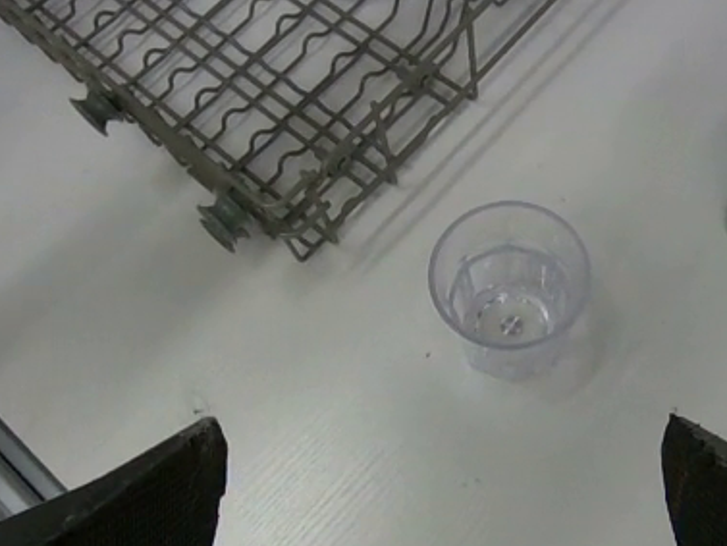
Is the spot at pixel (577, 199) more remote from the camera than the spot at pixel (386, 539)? Yes
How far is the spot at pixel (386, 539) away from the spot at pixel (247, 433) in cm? 10.8 cm
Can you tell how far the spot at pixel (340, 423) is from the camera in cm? 45.7 cm
